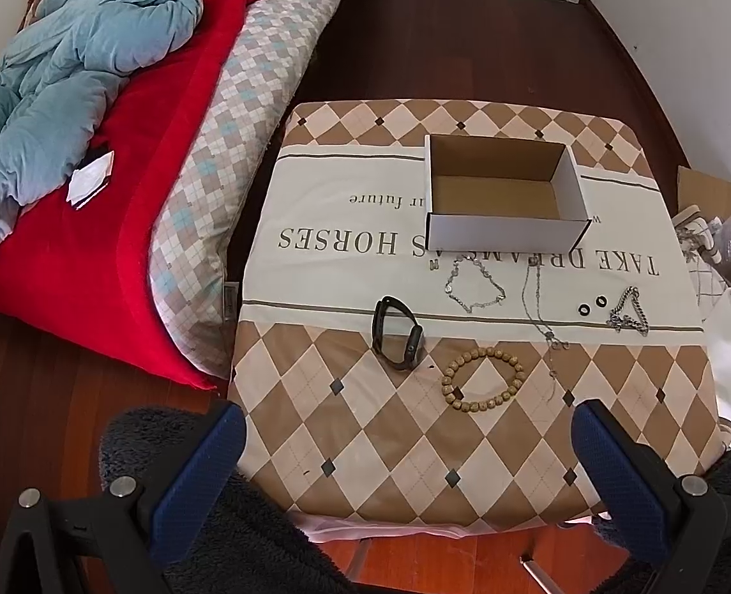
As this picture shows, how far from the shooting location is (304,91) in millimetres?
1289

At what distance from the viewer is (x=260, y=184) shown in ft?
2.07

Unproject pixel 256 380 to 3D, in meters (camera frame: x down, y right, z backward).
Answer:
(0.090, -0.118, -0.404)

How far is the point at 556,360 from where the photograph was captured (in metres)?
0.38

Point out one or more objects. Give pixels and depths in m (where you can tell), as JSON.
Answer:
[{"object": "black smartwatch", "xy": [396, 333], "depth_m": 0.411}, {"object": "bed", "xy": [156, 173], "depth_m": 0.486}, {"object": "open cardboard box", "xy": [502, 194], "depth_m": 0.469}, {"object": "wooden bead bracelet", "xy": [482, 382]}, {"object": "diamond-patterned cloth", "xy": [380, 467], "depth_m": 0.356}, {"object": "long thin necklace", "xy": [549, 336]}]

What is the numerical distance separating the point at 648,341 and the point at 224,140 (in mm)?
655

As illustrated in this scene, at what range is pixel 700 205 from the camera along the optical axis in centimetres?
68.9

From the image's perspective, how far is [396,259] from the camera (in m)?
0.45

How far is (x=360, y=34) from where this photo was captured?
4.749ft

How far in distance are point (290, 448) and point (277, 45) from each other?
74.1 centimetres

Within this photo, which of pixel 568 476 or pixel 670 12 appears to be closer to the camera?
pixel 568 476

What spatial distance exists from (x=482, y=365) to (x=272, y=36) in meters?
0.76

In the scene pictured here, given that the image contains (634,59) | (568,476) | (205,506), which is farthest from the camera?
(634,59)

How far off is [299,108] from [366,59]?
100.0 centimetres

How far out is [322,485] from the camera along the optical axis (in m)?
0.35

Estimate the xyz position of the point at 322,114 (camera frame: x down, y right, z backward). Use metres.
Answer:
(-0.284, -0.074, -0.566)

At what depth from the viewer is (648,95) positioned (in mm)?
1102

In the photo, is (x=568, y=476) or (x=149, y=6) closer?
(x=568, y=476)
